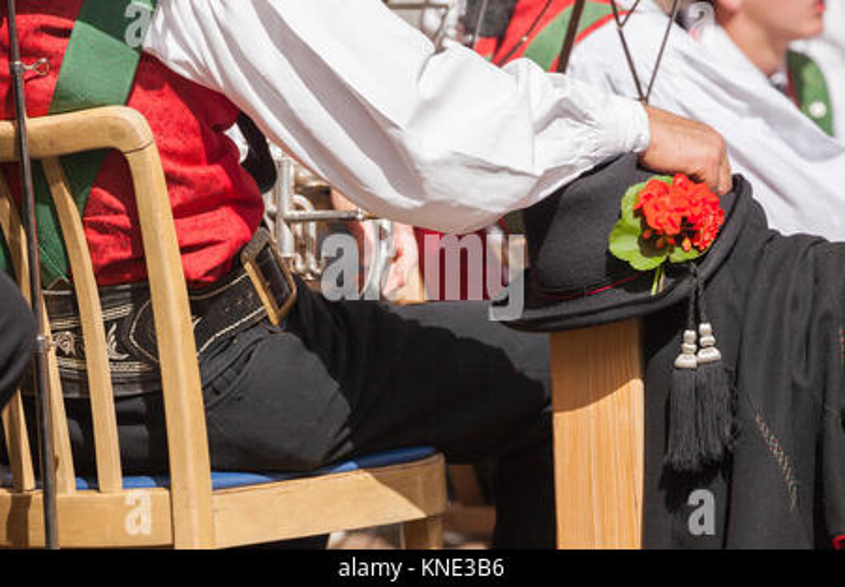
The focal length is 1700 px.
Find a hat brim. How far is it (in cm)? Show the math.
Pixel: (626, 289)
Opposite edges: (506, 325), (742, 227)
Apparent size = √((742 - 506)² + (325 - 227)²) = 256 px
Real size ≈ 28.2 cm
Distance = focal length · real size / apparent size = 1700 · 28.2 / 256 = 187.3 cm
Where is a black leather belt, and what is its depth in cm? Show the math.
Pixel: (139, 331)
Opposite edges: (57, 359), (291, 278)
Apparent size = √((291 - 57)² + (359 - 278)²) = 248 px
Real size ≈ 28.4 cm
Distance = focal length · real size / apparent size = 1700 · 28.4 / 248 = 194.7 cm
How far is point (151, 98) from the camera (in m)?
1.86
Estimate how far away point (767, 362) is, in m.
1.84
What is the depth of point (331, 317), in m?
2.08
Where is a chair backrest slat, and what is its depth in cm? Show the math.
Pixel: (91, 331)
Opposite edges: (53, 158), (117, 492)
Apparent size = √((117 - 53)² + (492 - 158)²) = 340 px
Real size ≈ 37.3 cm
Distance = focal length · real size / apparent size = 1700 · 37.3 / 340 = 186.5 cm
